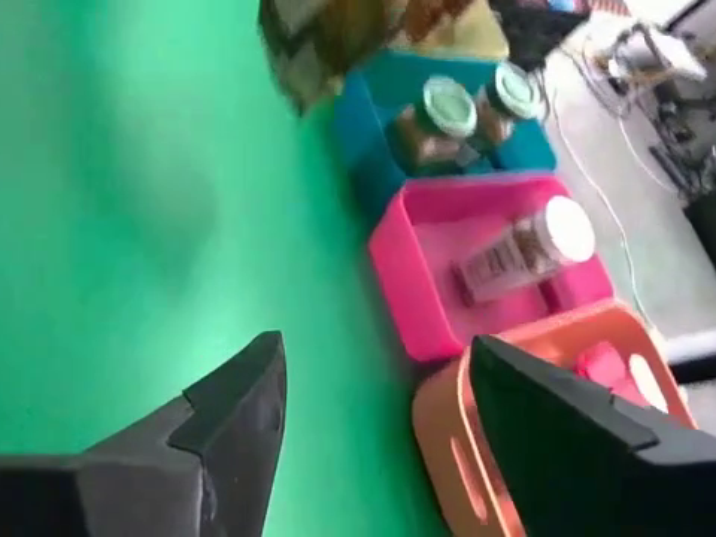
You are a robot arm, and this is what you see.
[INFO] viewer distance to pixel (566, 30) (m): 1.9
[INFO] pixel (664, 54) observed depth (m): 2.7
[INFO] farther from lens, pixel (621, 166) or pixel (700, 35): pixel (700, 35)
